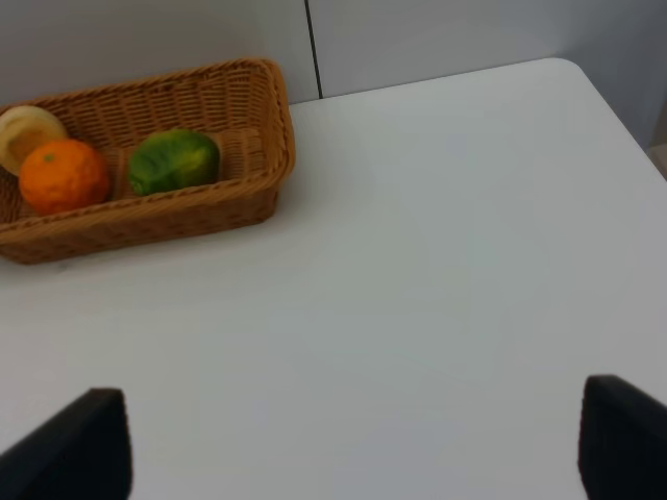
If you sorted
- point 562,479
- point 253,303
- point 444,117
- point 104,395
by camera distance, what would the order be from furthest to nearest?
1. point 444,117
2. point 253,303
3. point 562,479
4. point 104,395

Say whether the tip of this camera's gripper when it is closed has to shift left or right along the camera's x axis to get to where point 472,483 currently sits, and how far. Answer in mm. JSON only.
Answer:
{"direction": "right", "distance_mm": 79}

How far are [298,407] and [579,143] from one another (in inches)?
14.23

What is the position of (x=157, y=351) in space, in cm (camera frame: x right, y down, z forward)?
(-13.0, 7.3, 47.3)

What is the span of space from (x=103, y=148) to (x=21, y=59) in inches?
4.30

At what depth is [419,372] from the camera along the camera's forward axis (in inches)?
17.02

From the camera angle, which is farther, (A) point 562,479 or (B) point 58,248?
(B) point 58,248

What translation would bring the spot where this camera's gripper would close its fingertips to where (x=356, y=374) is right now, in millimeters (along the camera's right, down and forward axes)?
(13, 53, 317)

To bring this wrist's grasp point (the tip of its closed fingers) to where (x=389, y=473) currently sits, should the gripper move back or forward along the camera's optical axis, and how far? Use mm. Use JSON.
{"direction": "forward", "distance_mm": 266}

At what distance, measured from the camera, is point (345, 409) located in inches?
16.49

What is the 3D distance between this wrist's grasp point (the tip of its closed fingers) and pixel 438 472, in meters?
0.29

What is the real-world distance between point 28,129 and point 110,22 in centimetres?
12.7

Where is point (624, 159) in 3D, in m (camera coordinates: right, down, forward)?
(0.258, -0.083, 0.560)

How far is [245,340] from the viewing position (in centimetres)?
47.0

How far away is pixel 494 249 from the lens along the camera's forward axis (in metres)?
0.50

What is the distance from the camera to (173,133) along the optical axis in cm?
54.9

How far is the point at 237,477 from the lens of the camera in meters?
0.40

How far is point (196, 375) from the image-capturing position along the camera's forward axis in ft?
1.49

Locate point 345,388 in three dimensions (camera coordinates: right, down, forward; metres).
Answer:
(0.009, 0.092, 0.431)

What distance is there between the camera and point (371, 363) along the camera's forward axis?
0.44 metres

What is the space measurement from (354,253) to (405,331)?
0.09 metres

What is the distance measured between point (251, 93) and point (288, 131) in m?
0.12

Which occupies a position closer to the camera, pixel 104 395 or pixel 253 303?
pixel 104 395

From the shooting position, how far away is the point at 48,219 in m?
0.49

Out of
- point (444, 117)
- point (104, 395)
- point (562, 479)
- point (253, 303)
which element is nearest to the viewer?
point (104, 395)

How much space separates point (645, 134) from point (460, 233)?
0.42 m

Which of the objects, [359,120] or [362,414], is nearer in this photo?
[362,414]
